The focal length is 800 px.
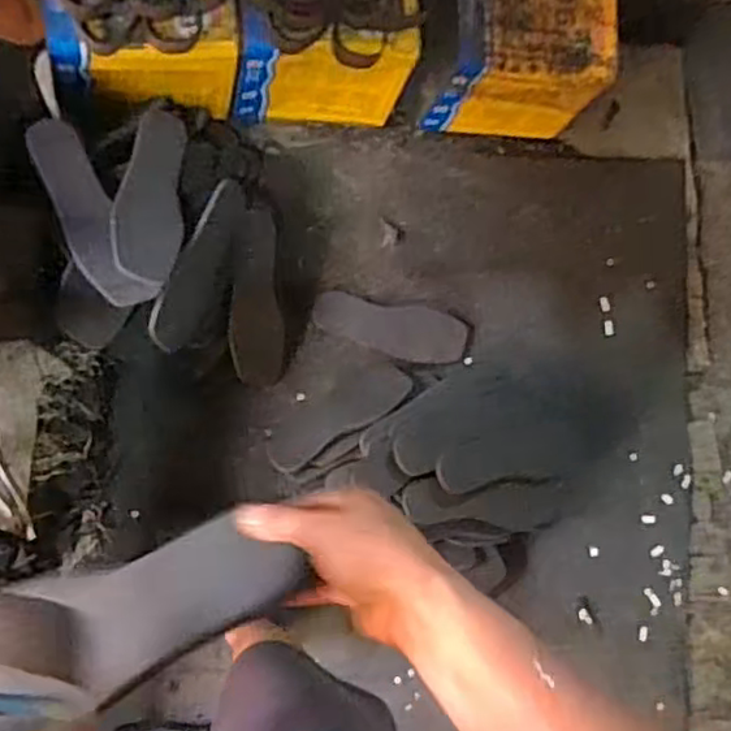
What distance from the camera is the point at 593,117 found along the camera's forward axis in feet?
4.745

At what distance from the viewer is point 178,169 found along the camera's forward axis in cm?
117.5

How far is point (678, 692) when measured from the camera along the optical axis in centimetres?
135.2

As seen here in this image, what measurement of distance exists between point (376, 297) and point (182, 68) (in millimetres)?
454

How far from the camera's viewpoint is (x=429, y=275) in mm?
1454

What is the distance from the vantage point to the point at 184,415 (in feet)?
4.312

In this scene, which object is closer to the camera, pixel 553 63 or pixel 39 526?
pixel 39 526

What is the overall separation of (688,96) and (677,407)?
598 millimetres

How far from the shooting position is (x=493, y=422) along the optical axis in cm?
142.8

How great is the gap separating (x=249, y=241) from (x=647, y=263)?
71.3 cm

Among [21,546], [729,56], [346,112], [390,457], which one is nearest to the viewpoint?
[21,546]

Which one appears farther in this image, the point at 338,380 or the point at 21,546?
the point at 338,380

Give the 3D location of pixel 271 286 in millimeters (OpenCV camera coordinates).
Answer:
(-156, -121, 1352)

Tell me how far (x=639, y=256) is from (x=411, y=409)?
496mm

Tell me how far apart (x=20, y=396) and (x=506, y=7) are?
0.886 meters

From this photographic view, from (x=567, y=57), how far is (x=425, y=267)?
37.8cm

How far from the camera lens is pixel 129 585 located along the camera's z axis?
467 millimetres

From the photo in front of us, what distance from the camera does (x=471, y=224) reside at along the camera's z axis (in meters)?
1.491

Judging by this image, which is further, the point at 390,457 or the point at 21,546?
the point at 390,457

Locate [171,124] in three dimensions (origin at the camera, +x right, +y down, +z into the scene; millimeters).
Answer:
(-285, -342, 1235)

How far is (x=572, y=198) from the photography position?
4.919 feet

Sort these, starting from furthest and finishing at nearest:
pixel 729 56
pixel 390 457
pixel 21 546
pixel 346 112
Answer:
pixel 729 56 > pixel 346 112 > pixel 390 457 > pixel 21 546

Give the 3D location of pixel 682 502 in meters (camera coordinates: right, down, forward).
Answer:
(0.581, 0.257, 1.460)
